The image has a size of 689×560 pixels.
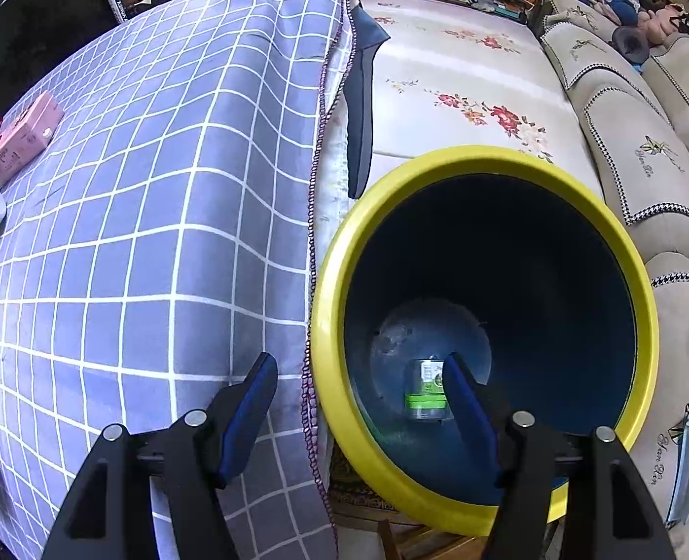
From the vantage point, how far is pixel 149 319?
93 millimetres

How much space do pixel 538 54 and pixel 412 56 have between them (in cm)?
84.2

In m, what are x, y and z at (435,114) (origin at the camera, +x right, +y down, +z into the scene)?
(0.279, -0.519, 0.816)

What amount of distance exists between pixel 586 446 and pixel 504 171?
0.563ft

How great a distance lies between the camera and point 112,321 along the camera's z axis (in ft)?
0.304

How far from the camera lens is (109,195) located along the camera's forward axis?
113 millimetres

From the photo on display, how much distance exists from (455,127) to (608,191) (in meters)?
0.545

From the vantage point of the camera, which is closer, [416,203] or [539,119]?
[416,203]

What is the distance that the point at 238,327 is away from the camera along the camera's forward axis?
0.114m

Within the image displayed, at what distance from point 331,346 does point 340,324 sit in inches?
0.50

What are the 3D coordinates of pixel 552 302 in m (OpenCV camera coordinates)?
(0.176, 0.018, 0.213)

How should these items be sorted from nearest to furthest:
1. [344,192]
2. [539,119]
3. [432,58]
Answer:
[344,192] → [539,119] → [432,58]

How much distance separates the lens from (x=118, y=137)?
12.7cm

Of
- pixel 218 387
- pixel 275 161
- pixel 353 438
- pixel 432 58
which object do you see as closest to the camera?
pixel 218 387

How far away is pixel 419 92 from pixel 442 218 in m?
0.900

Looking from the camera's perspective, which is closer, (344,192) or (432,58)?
(344,192)

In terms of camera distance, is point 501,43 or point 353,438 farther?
point 501,43

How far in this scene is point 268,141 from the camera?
151 millimetres

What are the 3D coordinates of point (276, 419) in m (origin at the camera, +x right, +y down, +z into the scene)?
(-0.031, 0.063, 0.125)

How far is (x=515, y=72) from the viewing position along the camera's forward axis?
0.944m

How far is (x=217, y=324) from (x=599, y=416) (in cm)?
23.9

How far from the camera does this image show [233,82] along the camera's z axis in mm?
132

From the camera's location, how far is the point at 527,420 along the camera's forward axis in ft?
0.223
